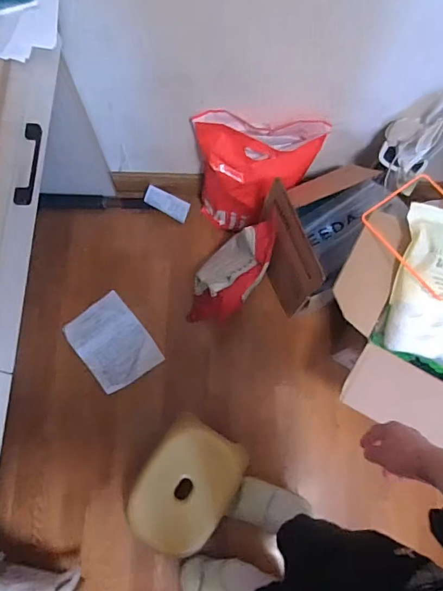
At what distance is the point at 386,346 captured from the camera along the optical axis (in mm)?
968

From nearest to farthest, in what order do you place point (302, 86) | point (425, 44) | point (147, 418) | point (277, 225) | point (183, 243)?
point (425, 44)
point (302, 86)
point (277, 225)
point (147, 418)
point (183, 243)

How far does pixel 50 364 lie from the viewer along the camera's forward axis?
3.936 feet

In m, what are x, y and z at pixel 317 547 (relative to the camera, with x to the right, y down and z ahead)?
(0.175, 0.461, 0.794)

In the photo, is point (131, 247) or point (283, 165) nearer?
point (283, 165)

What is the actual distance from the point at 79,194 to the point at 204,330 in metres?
0.528

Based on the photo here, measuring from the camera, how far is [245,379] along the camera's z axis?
4.045 feet

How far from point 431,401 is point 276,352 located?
0.443 meters

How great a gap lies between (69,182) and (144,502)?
83.3cm

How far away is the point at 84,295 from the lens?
4.182 ft

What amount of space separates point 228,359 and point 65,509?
0.571m

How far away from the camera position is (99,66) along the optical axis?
92.1 centimetres

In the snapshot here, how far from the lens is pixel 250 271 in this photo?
3.338ft

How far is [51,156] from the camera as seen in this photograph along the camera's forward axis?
1.096m

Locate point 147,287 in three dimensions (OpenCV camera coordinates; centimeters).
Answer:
(-21.8, -2.3, 128.7)

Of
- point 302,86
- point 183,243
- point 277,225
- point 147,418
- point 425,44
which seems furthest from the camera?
point 183,243

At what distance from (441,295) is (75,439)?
969 mm

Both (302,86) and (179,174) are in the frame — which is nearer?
(302,86)

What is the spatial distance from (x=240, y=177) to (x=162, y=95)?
0.267m

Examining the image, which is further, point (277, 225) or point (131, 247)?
point (131, 247)

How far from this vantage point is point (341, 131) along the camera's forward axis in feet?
3.567

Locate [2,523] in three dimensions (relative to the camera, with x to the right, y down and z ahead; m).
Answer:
(-0.542, 0.567, 1.079)

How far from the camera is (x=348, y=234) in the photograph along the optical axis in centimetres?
110.6
